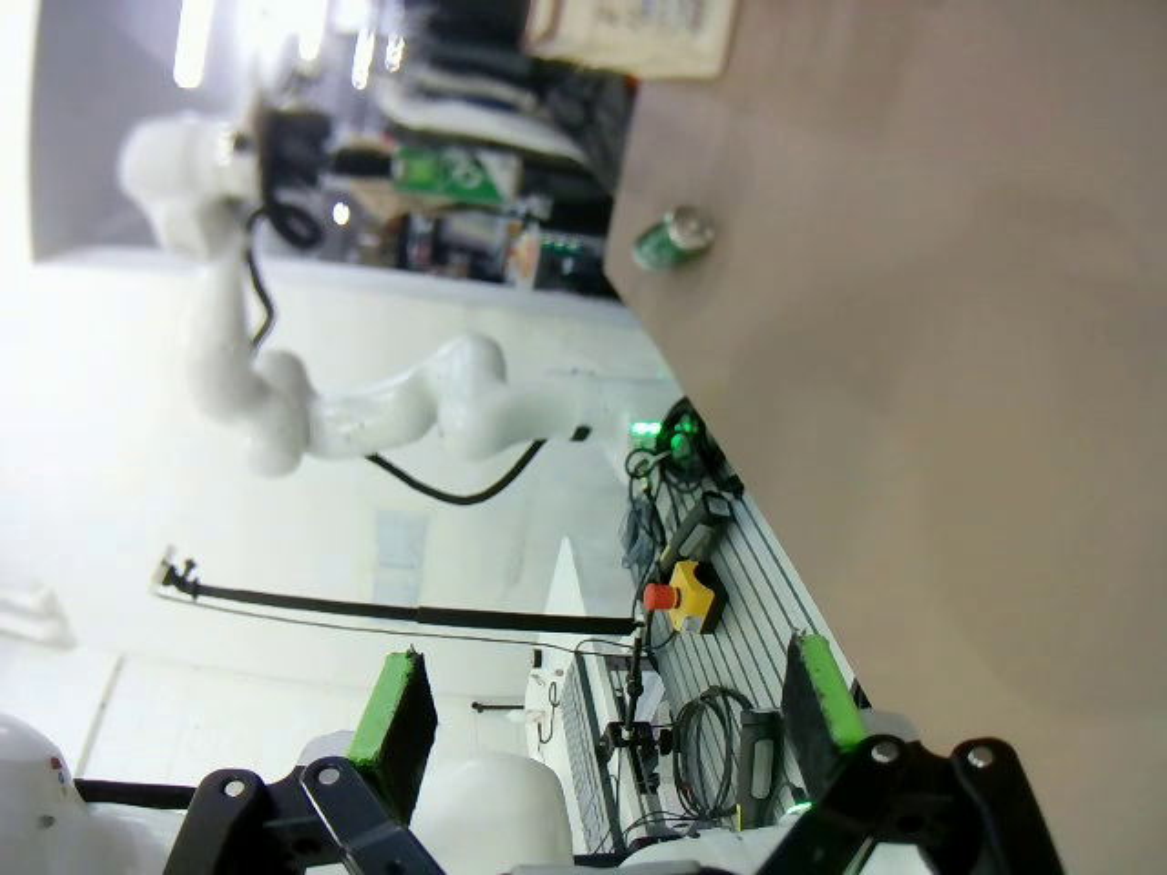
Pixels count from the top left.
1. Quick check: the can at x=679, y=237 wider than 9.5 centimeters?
no
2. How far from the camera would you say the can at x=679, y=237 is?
69.8 centimeters
